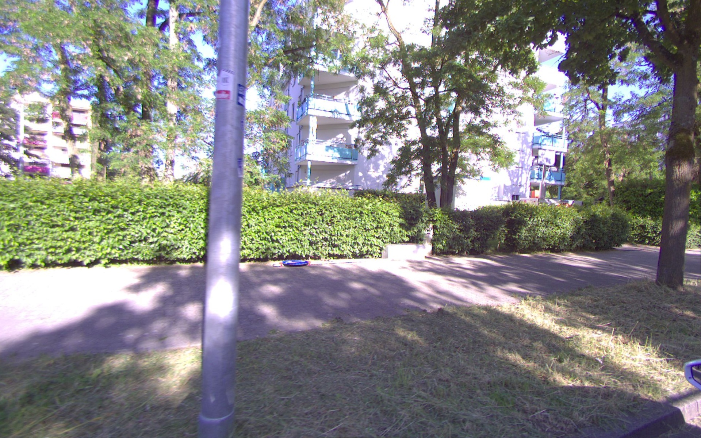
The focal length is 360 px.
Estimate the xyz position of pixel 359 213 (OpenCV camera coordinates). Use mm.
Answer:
(157, -185, 8458)

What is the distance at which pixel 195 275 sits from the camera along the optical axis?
236 inches

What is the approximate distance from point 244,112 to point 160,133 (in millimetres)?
11427

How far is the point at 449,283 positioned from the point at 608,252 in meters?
9.39

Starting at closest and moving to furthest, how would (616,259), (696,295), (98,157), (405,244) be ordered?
(696,295) < (405,244) < (616,259) < (98,157)

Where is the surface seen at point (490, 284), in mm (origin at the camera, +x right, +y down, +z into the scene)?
(2522, 1103, 6617)

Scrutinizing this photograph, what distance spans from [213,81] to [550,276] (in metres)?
7.67

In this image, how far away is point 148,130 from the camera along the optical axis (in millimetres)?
10944

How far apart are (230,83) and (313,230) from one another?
20.3 ft

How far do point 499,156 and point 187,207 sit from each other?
13358mm

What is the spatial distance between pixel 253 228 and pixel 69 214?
10.4 ft

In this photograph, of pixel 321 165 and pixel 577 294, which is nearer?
pixel 577 294

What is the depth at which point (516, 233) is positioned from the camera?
441 inches

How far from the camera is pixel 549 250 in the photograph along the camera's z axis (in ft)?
39.8

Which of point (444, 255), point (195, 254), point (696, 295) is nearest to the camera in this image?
point (696, 295)

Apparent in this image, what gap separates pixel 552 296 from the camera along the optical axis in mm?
5551

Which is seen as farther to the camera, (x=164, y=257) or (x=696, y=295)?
(x=164, y=257)

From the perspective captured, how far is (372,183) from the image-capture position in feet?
83.1

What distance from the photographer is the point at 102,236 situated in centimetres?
632

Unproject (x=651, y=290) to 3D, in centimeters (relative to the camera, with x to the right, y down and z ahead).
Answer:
(489, 109, 589)

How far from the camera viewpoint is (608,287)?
6.41 metres

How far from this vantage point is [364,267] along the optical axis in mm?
7441

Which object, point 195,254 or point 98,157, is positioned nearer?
point 195,254
